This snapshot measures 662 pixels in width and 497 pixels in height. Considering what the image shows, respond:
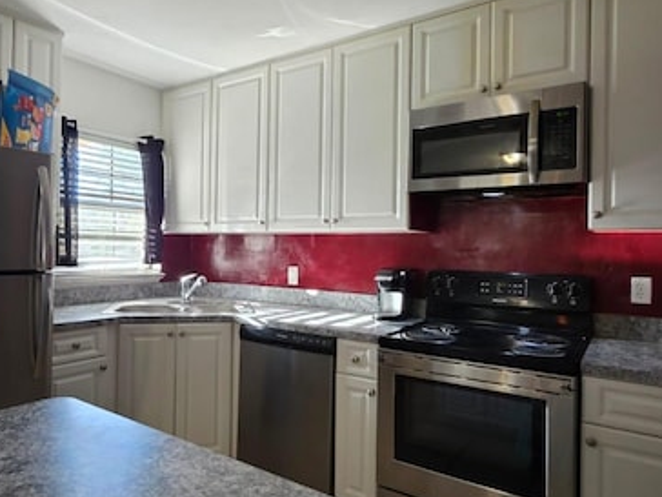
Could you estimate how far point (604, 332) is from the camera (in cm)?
230

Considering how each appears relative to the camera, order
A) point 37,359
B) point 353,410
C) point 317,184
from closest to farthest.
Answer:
point 37,359 < point 353,410 < point 317,184

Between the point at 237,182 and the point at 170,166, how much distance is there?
68 centimetres

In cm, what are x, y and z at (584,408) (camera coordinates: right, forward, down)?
(87, 179, 56)

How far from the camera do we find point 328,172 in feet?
9.24

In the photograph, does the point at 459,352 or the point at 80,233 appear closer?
the point at 459,352

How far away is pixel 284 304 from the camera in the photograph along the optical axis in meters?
3.29

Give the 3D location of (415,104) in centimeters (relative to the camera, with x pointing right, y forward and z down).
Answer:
(41, 253, -72)

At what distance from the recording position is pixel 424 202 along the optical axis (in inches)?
105

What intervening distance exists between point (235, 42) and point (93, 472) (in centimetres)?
255

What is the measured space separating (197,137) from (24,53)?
118 cm

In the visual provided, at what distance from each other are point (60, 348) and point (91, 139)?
1527 mm

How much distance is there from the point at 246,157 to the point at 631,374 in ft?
7.64

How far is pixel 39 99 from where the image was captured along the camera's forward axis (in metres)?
2.16

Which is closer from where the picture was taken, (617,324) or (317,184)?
(617,324)

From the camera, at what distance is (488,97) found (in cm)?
229

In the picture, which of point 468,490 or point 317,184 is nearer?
point 468,490

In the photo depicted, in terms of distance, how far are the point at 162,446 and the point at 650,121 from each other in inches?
82.0

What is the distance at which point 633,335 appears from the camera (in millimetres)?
2245

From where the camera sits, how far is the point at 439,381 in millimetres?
2052

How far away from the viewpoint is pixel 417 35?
8.28 ft

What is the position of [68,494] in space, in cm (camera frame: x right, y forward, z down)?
(-39, 69, 36)

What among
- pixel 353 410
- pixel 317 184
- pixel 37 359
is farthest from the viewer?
pixel 317 184
